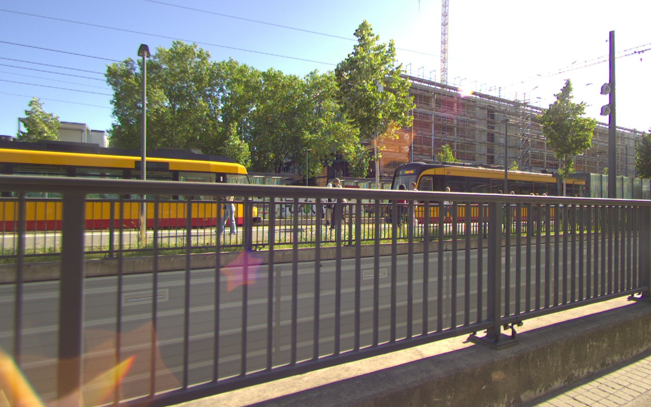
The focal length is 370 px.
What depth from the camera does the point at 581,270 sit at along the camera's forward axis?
3202 mm

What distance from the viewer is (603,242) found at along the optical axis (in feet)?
11.0

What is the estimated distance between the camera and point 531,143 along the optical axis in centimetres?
7572

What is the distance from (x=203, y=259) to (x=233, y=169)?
1040 cm

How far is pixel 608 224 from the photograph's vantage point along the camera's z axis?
344cm

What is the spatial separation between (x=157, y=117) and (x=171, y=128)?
2099 mm

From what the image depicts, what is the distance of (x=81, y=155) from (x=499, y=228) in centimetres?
1565

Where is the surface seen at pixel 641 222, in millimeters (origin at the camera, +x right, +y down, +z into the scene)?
(3302, 192, 3753)

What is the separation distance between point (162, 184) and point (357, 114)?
8953mm

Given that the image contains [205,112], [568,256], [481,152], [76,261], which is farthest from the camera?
[481,152]

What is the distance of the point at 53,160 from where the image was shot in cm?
1366

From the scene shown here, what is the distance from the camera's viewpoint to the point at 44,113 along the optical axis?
19.4 meters

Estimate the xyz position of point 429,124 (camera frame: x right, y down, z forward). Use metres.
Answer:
(17.35, -12.61, 60.71)

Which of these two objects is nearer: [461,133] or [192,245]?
[192,245]

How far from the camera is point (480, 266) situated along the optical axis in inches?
429

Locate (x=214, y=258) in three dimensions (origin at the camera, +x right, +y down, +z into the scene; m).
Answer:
(-2.15, 1.01, 7.20)

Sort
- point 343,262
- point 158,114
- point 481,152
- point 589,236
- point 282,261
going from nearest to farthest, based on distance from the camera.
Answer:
point 589,236 < point 282,261 < point 343,262 < point 158,114 < point 481,152

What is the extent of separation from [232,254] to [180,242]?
1.04 meters

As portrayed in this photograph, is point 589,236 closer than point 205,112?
Yes

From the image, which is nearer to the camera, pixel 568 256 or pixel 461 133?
pixel 568 256

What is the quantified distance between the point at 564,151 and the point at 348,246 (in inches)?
484

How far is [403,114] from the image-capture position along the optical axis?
10544mm

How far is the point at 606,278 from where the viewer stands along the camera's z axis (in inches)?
131
